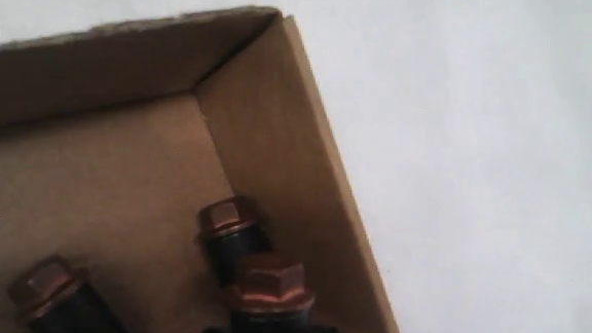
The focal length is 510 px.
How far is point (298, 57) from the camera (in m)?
0.128
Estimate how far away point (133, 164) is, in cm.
15.5
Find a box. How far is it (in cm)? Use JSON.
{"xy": [83, 146], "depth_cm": 14.7}
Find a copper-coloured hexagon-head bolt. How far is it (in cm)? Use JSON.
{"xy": [268, 286], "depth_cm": 10.4}
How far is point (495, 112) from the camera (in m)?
0.254
